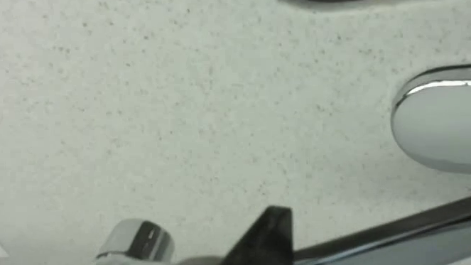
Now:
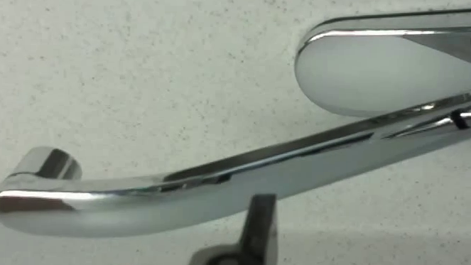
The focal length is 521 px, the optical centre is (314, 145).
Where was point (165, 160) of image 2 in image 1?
[243, 216]
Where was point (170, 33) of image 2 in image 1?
[255, 86]
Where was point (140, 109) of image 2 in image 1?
[218, 163]
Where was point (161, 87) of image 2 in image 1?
[242, 141]
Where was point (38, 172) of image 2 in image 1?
[129, 250]
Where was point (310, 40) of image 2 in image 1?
[410, 91]
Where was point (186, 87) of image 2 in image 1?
[268, 141]
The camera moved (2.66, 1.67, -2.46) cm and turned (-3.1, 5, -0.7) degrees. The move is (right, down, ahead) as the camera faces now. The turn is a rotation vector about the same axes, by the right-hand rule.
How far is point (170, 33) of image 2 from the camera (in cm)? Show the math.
Match in image 1: (255, 86)
Lens distortion: small
Corrected for the turn = (255, 86) rotated by (3.1, -5, 0.7) degrees = (209, 55)
Shift in x = 209 - 170 = 39 px
Pixels from centre = 209 - 314 = -105 px
Depth = (focal length × move right - pixels from centre × move ahead) / shift = (521 × 2.66 - (-105) × (-2.46)) / 39 = (1385.86 - 258.3) / 39 = 1127.56 / 39 = 28.9 cm
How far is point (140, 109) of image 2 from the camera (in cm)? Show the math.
Match in image 1: (218, 163)
Lens distortion: small
Corrected for the turn = (218, 163) rotated by (3.1, -5, 0.7) degrees = (170, 133)
Shift in x = 170 - 140 = 30 px
Pixels from centre = 170 - 314 = -144 px
Depth = (focal length × move right - pixels from centre × move ahead) / shift = (521 × 2.66 - (-144) × (-2.46)) / 30 = (1385.86 - 354.24) / 30 = 1031.62 / 30 = 34.4 cm
